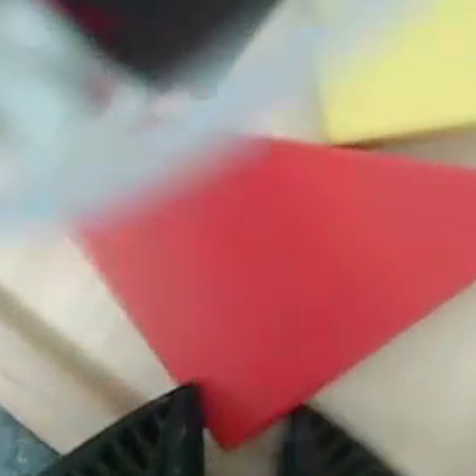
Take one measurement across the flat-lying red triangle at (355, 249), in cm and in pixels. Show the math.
True span ≈ 3.3 cm
Edges: (283, 142), (407, 325)
Span in the image = √((407 − 283)² + (325 − 142)²) = 221 px
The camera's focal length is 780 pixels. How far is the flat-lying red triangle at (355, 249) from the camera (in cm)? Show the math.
Depth = focal length × true span / span in the image = 780 × 3.3 / 221 = 11.6 cm
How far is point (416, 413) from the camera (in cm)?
12.4
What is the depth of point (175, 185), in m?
0.12
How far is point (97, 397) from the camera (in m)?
0.12
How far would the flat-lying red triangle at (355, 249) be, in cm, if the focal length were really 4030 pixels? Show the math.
Depth = focal length × true span / span in the image = 4030 × 3.3 / 221 = 60.2 cm
